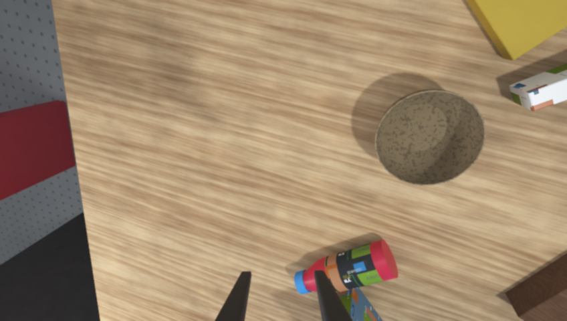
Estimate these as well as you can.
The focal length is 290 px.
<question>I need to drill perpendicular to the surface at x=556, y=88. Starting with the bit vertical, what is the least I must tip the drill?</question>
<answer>0°</answer>
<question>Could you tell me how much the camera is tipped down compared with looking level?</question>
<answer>62°</answer>
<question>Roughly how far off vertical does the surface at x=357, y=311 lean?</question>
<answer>0°</answer>
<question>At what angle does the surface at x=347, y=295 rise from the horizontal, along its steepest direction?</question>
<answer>90°</answer>
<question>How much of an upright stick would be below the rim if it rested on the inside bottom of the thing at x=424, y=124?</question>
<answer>0.041 m</answer>
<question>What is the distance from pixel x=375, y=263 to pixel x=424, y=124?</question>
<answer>0.167 m</answer>
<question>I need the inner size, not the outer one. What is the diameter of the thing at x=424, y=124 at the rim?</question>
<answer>0.090 m</answer>
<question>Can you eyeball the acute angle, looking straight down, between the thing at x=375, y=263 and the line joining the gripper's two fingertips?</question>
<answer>32°</answer>
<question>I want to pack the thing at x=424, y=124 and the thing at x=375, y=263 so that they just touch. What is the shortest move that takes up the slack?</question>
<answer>0.098 m</answer>
